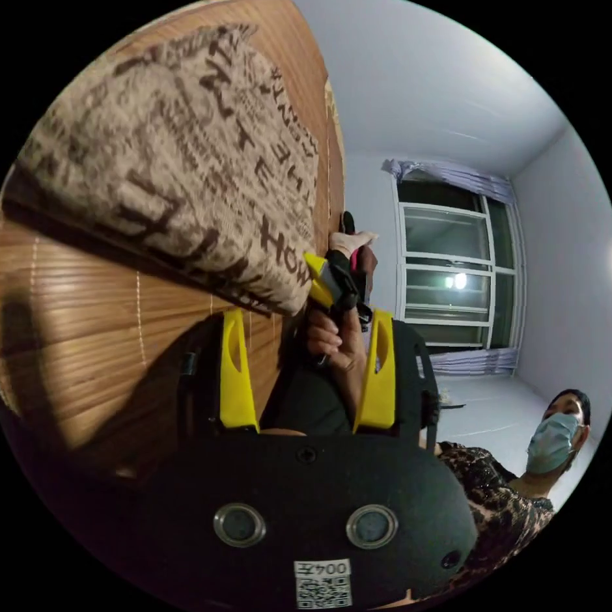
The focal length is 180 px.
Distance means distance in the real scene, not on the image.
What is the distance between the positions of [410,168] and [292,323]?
348.0 centimetres

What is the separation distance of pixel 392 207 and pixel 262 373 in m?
3.117

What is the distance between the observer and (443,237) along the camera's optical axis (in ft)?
7.883

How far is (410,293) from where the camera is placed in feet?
8.623

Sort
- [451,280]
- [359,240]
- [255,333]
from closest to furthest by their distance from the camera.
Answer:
1. [255,333]
2. [359,240]
3. [451,280]

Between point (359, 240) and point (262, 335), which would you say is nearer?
point (262, 335)

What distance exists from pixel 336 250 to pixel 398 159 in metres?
3.078

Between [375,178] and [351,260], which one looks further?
[375,178]

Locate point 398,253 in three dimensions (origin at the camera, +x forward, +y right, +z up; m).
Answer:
(2.564, 1.432, 0.816)

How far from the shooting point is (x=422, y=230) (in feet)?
8.168

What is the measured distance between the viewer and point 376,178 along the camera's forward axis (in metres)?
2.468

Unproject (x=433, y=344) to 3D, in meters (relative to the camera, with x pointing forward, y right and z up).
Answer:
(2.566, 2.125, -0.628)

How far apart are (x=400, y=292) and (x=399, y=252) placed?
60.6 centimetres

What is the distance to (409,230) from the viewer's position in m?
2.541

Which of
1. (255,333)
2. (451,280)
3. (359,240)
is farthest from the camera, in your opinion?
(451,280)

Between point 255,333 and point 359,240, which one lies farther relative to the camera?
point 359,240

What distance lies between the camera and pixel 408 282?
102.98 inches

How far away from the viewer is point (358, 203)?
2584 millimetres

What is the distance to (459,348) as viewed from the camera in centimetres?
243.3

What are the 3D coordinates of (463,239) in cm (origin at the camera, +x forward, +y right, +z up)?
(229.6, 266.6, 113.6)

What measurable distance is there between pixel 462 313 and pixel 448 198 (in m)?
1.995

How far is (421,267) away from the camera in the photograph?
99.89 inches

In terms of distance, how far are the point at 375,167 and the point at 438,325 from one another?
2816mm
